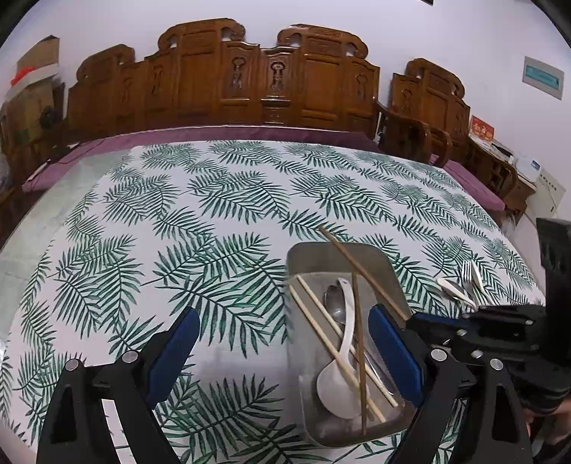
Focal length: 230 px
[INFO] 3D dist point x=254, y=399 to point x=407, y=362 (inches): 7
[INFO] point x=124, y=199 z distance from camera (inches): 15
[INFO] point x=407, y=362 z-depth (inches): 3
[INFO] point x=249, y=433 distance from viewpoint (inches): 6
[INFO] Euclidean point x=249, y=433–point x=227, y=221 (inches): 12
